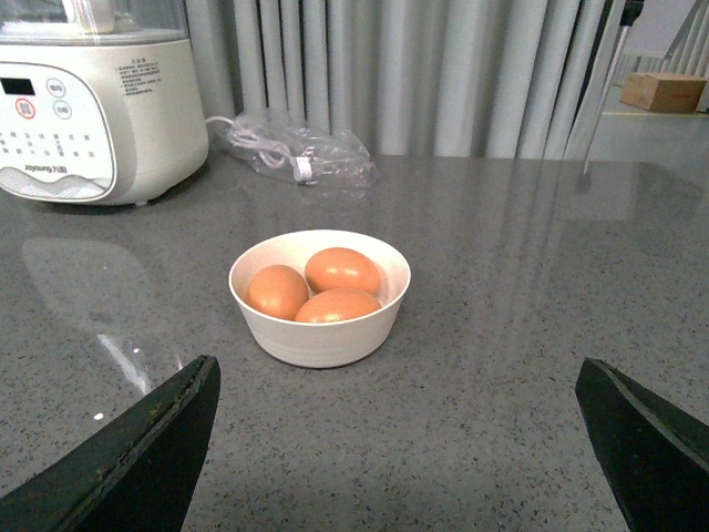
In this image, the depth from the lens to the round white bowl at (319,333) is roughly 9.8 inches.
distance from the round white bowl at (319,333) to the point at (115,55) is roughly 13.9 inches
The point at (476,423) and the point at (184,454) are 7.7 inches apart.
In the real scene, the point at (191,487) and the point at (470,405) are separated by 7.8 inches, point to point.
